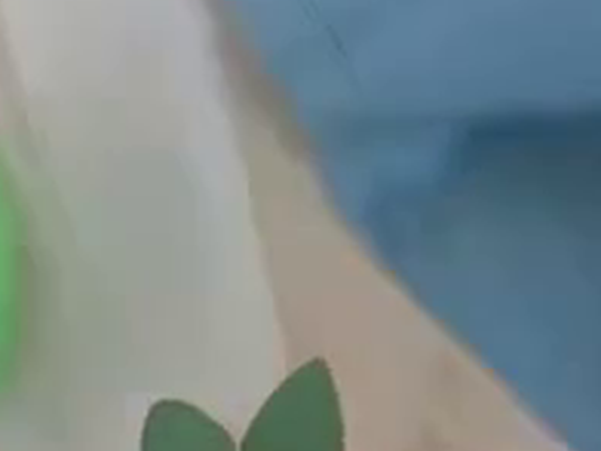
* **the surface at x=443, y=32 vs the surface at x=289, y=302 nearer:** the surface at x=443, y=32
* **lens-to-surface at x=90, y=366 distance:** 8.3 inches
* **3D dist the surface at x=289, y=302 to the surface at x=467, y=443:** 1.8 inches
* **depth reading for the surface at x=274, y=142:** 8.4 inches
